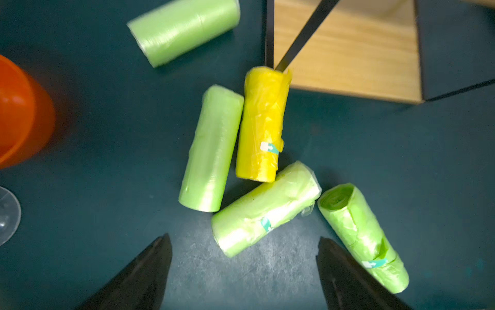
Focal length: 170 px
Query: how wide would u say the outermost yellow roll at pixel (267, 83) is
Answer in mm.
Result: About 51 millimeters.
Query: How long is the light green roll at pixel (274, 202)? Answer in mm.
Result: About 137 millimeters.
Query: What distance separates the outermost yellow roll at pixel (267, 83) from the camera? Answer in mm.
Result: About 214 millimeters.
